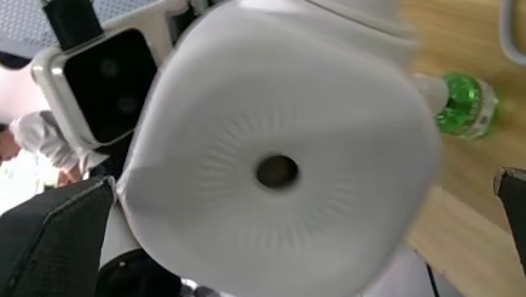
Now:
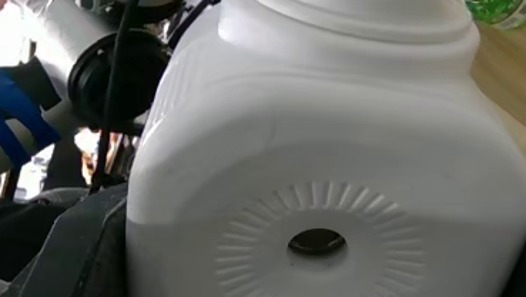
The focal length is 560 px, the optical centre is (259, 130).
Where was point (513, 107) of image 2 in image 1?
[489, 211]
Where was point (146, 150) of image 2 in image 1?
moved
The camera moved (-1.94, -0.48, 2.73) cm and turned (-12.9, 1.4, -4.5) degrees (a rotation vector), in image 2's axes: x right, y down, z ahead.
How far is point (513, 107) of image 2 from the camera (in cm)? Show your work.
In image 1: (489, 211)
Lens distortion: small
Corrected for the turn = (489, 211) rotated by (12.9, -1.4, 4.5) degrees = (469, 101)
Disparity in x = 469 - 513 = -44 px
Pixels from centre = 469 - 259 = 210 px
Depth = (focal length * move right - pixels from centre * move ahead) / disparity = (560 * (-1.94) - 210 * 2.73) / (-44) = (-1086.4 - 573.3) / (-44) = -1659.7 / (-44) = 37.7 cm
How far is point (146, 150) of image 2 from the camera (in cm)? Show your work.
In image 1: it moved, so can't triangulate
Depth by eye: about 7.3 cm
